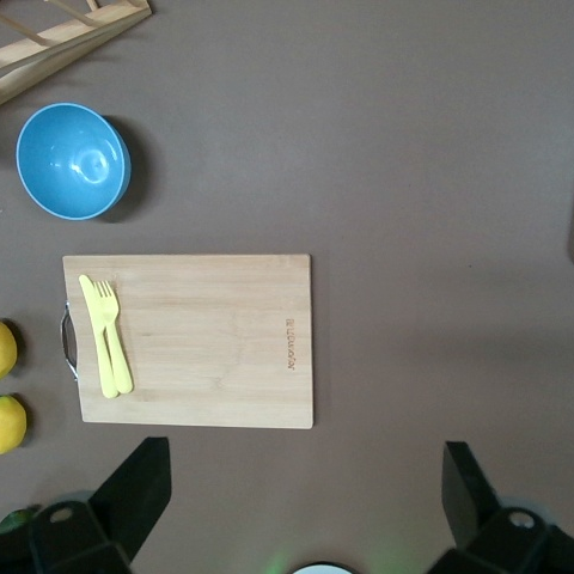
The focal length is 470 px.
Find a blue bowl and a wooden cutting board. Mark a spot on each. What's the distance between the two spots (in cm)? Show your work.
Blue bowl: pixel (73, 160), depth ≈ 57.9 cm
Wooden cutting board: pixel (214, 328), depth ≈ 61.5 cm
Offset across the image ≈ 27.2 cm
Depth offset = 61.5 − 57.9 = 3.6 cm
Distance = √(offset across the image² + depth offset²) = √(27.2² + 3.6²) = 27.4 cm
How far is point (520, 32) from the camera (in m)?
0.539
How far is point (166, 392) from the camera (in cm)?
63.8
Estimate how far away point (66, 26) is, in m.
0.535
